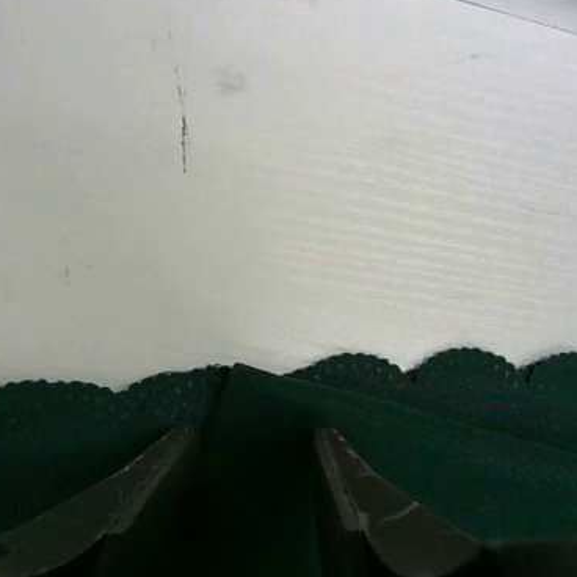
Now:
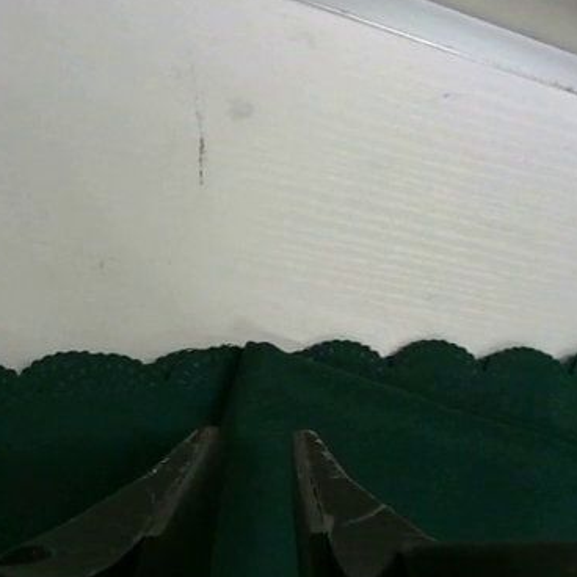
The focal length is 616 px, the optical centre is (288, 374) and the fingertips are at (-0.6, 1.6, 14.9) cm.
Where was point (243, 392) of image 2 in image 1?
[234, 425]
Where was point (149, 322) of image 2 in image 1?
[125, 340]
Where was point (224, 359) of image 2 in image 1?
[211, 383]
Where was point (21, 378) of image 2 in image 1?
out of view
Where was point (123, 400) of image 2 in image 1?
[84, 441]
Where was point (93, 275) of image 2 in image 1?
[57, 285]
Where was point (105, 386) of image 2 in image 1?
[67, 421]
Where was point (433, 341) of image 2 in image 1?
[465, 349]
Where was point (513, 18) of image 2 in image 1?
out of view
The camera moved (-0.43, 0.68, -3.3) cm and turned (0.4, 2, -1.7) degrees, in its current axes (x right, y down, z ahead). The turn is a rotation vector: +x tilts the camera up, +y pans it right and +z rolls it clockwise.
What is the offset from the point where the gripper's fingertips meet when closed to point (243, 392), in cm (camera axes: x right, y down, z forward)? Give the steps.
In image 1: (234, 425)
Lens distortion: small
With the camera's turn undone = (234, 425) rotated by (-0.4, -2, 1.7) degrees = (211, 428)
Shift in y = 428 − 392 = 36 px
Pixels from centre = 428 − 374 = 54 px
Depth = (focal length × move down − pixels from centre × move ahead) ÷ shift = (616 × 0.68 − 54 × (-3.3)) ÷ 36 = (418.88 − (-178.2)) ÷ 36 = 597.08 ÷ 36 = 16.6 cm
Right of the camera = (x − centre x) × depth ÷ focal length = (243 − 288) × 16.6 ÷ 616 = -1.2 cm
Down from the camera = (y − centre y) × depth ÷ focal length = (392 − 374) × 16.6 ÷ 616 = 0.5 cm
From the fingertips = (right, down, depth) − fingertips = (-1.2, 0.5, 16.6) − (-0.6, 1.6, 14.9) = (-0.6, -1.1, 1.7) cm
Would closing now pinch that exact spot? no
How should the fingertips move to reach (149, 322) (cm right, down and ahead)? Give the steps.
In image 1: (125, 340)
Lens distortion: small
With the camera's turn undone = (125, 340) rotated by (-0.4, -2, 1.7) degrees = (103, 339)
Shift in x = 103 − 149 = -46 px
Pixels from centre = 103 − 288 = -185 px
Depth = (focal length × move right − pixels from centre × move ahead) ÷ shift = (616 × (-0.43) − (-185) × (-3.3)) ÷ (-46) = (-264.88 − 610.5) ÷ (-46) = -875.38 ÷ (-46) = 19.0 cm
Right of the camera = (x − centre x) × depth ÷ focal length = (149 − 288) × 19.0 ÷ 616 = -4.3 cm
Down from the camera = (y − centre y) × depth ÷ focal length = (322 − 374) × 19.0 ÷ 616 = -1.6 cm
From the fingertips = (right, down, depth) − fingertips = (-4.3, -1.6, 19.0) − (-0.6, 1.6, 14.9) = (-3.7, -3.2, 4.1) cm
Would closing now pinch that exact spot? no
